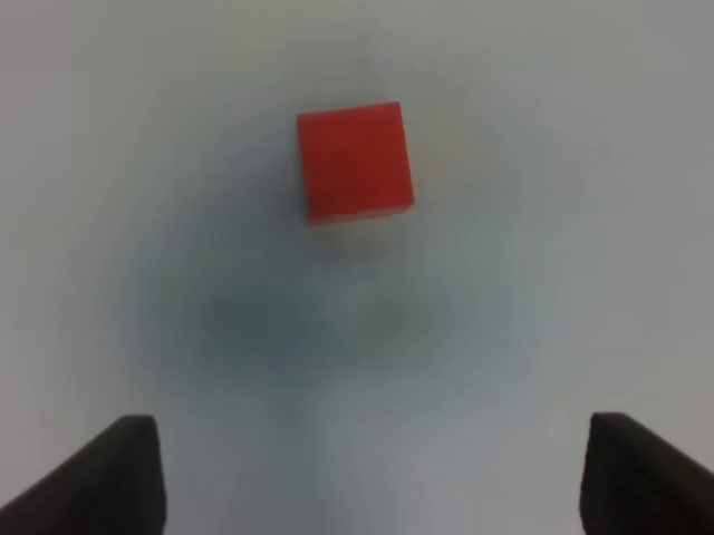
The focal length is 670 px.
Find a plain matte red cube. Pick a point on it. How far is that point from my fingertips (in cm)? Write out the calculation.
Where the fingertips would meet: at (381, 436), depth ≈ 12.4 cm
Plain matte red cube: at (354, 159), depth ≈ 26.2 cm
Forward = object depth − fingertip depth = 26.2 − 12.4 = 13.8 cm
Right of the fingertips ≈ -0.7 cm
Down from the fingertips ≈ -7.4 cm
Distance = √(forward² + right² + down²) = √(13.8² + (-0.7)² + (-7.4)²) = 15.7 cm
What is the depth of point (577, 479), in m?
0.298
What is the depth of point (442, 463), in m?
0.294
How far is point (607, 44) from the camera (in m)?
0.312
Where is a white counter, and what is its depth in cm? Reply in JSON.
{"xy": [558, 280], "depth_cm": 30.2}
